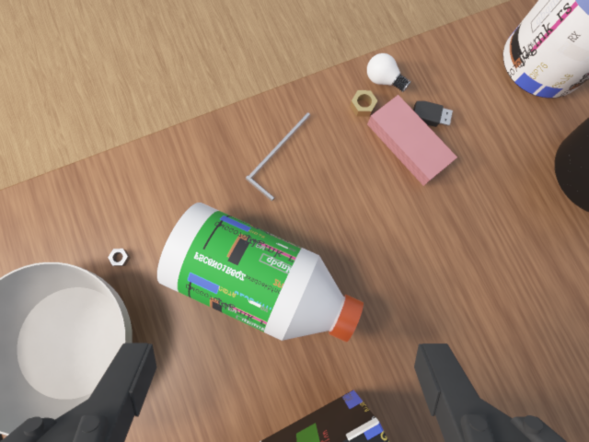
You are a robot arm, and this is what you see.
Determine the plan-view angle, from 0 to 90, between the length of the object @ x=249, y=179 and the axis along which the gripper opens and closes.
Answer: 49°.
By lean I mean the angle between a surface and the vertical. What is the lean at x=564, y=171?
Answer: 8°.
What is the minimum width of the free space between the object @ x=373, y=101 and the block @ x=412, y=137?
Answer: 4 millimeters.
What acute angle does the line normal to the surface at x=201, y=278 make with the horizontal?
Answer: 59°.
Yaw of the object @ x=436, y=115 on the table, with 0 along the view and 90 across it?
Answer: 78°.
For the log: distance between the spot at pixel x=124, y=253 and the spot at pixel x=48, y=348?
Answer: 89 millimeters.
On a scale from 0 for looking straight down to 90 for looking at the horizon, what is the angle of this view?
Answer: 12°.
